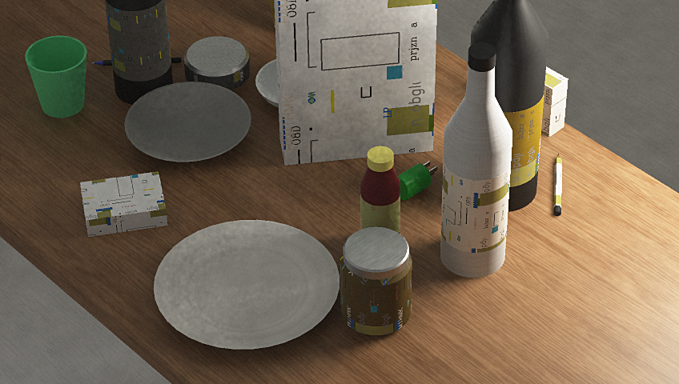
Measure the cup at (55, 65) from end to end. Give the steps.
Real size ≈ 10.3 cm
Endpoints: (55, 36), (55, 117)
Size in the image = 117 − 36 = 81 px
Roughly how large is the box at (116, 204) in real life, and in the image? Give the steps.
Real size ≈ 9.5 cm
Endpoints: (84, 209), (163, 198)
Size in the image = √((163 − 84)² + (209 − 198)²) = 80 px
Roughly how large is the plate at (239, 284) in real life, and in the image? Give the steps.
Real size ≈ 21.2 cm
Endpoints: (154, 284), (339, 284)
Size in the image = 339 − 154 = 185 px
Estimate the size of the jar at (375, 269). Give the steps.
Real size ≈ 12.0 cm
Endpoints: (375, 227), (375, 334)
Size in the image = 334 − 227 = 107 px
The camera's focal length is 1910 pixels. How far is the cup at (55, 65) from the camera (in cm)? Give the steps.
Distance from the camera = focal length × real size ÷ size in the image = 1910 × 10.3 ÷ 81 = 242.9 cm
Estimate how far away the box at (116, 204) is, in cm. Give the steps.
Distance from the camera = focal length × real size ÷ size in the image = 1910 × 9.5 ÷ 80 = 226.8 cm
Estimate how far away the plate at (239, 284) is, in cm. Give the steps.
Distance from the camera = focal length × real size ÷ size in the image = 1910 × 21.2 ÷ 185 = 218.9 cm
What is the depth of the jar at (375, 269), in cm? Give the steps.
Distance from the camera = focal length × real size ÷ size in the image = 1910 × 12.0 ÷ 107 = 214.2 cm
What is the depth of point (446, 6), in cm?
374.8
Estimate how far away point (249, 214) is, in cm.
229.9
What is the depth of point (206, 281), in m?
2.207
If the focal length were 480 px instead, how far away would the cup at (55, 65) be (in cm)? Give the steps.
Distance from the camera = focal length × real size ÷ size in the image = 480 × 10.3 ÷ 81 = 61.0 cm
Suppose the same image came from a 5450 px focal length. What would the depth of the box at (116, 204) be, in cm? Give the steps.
Distance from the camera = focal length × real size ÷ size in the image = 5450 × 9.5 ÷ 80 = 647.2 cm
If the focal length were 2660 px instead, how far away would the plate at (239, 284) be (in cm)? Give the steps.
Distance from the camera = focal length × real size ÷ size in the image = 2660 × 21.2 ÷ 185 = 304.8 cm
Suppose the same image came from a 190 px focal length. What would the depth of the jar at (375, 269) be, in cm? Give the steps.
Distance from the camera = focal length × real size ÷ size in the image = 190 × 12.0 ÷ 107 = 21.3 cm
